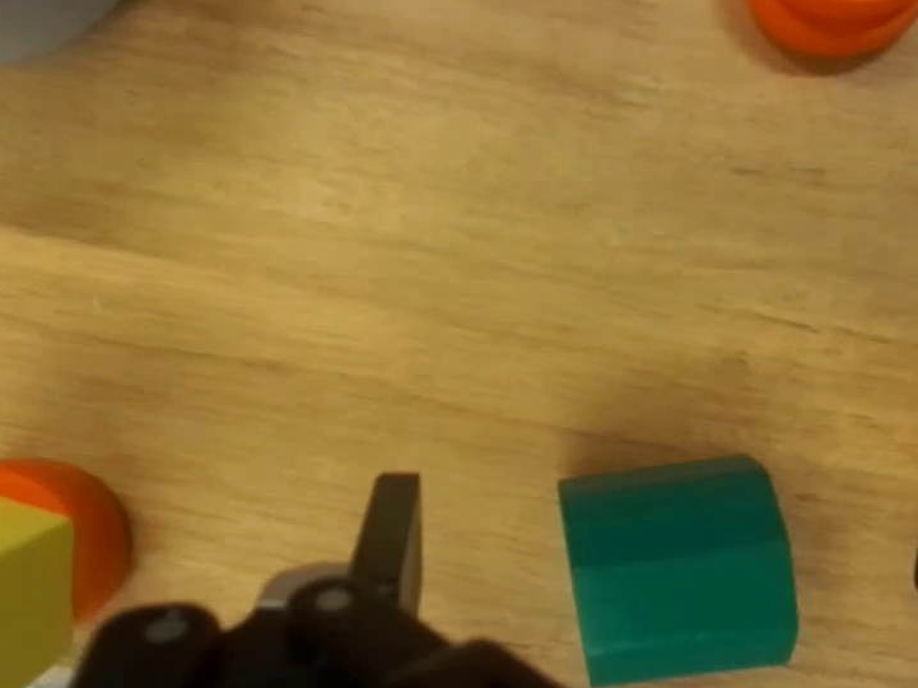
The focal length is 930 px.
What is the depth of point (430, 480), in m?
0.198
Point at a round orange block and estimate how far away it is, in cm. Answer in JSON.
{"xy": [51, 486], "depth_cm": 18.2}
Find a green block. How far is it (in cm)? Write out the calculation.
Position in the image: (674, 526)
Edges: (573, 584), (789, 556)
Size in pixels = √((789 - 573)² + (584 - 556)²) = 218 px
Physical size ≈ 3.7 cm
Depth = focal length · physical size / size in pixels = 930 · 3.7 / 218 = 15.8 cm
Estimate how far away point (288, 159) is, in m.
0.191
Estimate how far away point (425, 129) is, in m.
0.189
